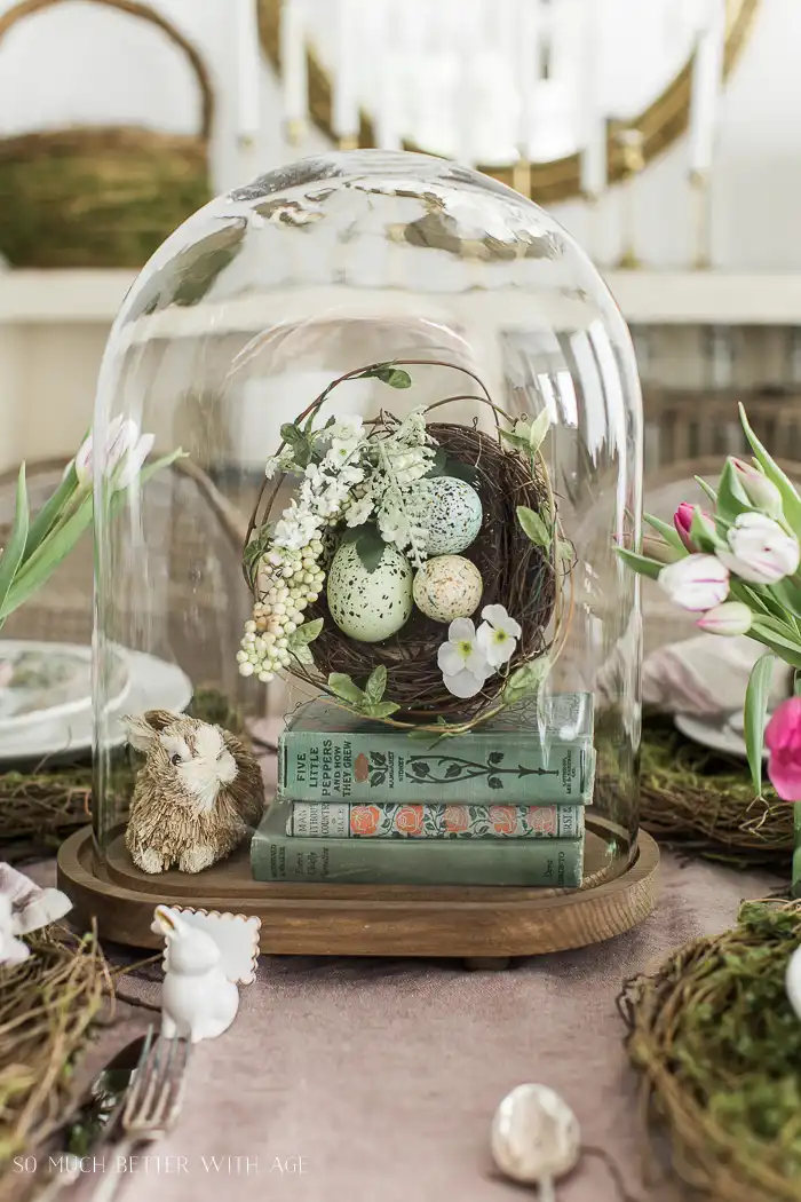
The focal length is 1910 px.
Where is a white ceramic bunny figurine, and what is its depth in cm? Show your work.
Position in the image: (193, 982)
Endpoints: (174, 910), (207, 1038)
Apparent span = √((207 - 174)² + (1038 - 910)²) = 132 px
Real span ≈ 6.7 cm
Depth = focal length × real span / apparent span = 1910 × 6.7 / 132 = 96.9 cm
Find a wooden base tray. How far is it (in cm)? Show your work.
Position in the image: (362, 909)
Endpoints: (58, 885), (645, 914)
Apparent span = √((645 - 58)² + (914 - 885)²) = 588 px
Real span ≈ 32.4 cm
Depth = focal length × real span / apparent span = 1910 × 32.4 / 588 = 105.2 cm
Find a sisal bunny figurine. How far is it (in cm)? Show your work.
Position in the image: (189, 792)
Endpoints: (185, 714), (191, 871)
Apparent span = √((191 - 185)² + (871 - 714)²) = 157 px
Real span ≈ 9.2 cm
Depth = focal length × real span / apparent span = 1910 × 9.2 / 157 = 111.9 cm
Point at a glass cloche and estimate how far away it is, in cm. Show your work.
Position in the image: (370, 543)
Endpoints: (358, 879), (377, 151)
Apparent span = √((377 - 358)² + (879 - 151)²) = 728 px
Real span ≈ 44.8 cm
Depth = focal length × real span / apparent span = 1910 × 44.8 / 728 = 117.5 cm
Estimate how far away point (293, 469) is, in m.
1.127
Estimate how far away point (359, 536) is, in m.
1.105
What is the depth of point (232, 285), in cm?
122.0
